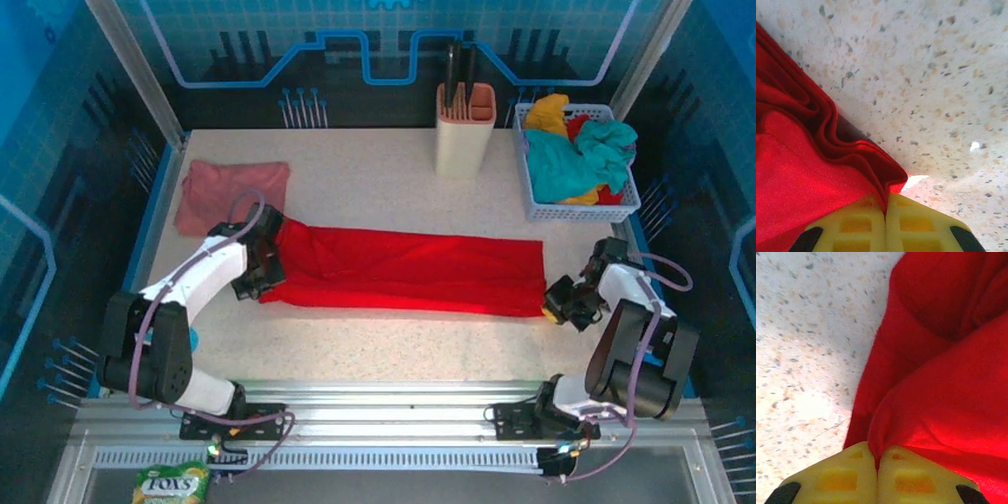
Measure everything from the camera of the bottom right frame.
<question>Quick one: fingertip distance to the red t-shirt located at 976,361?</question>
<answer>~6.7 cm.</answer>
